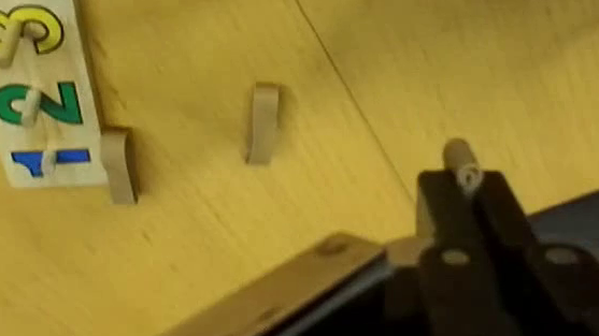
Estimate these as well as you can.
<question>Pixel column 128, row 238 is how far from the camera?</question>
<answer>48.4cm</answer>
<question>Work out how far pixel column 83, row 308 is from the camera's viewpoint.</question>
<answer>53.0cm</answer>
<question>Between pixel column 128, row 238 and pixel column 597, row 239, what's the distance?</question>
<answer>29.9cm</answer>
